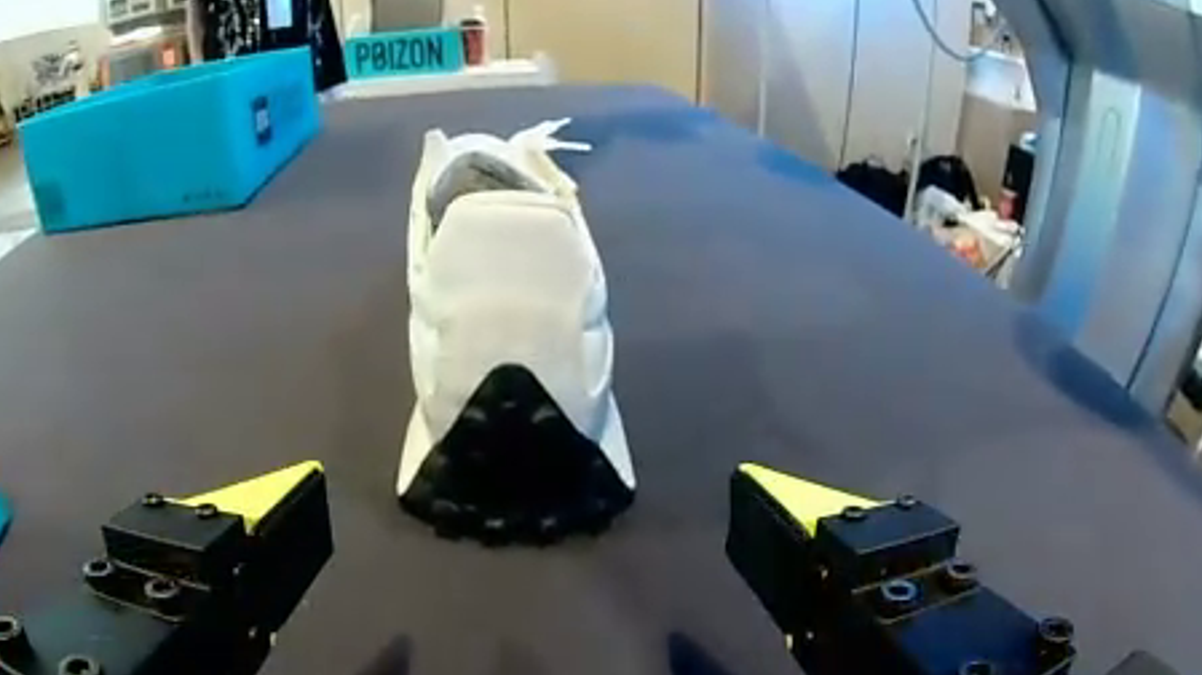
Prompt: Could a parallel gripper set to 10 centimetres close around the shoe?
Response: Yes.

Prompt: I'm trying to tell which is farther from the camera, the shoe or the shoebox at pixel x=183, y=140.
Response: That would be the shoebox.

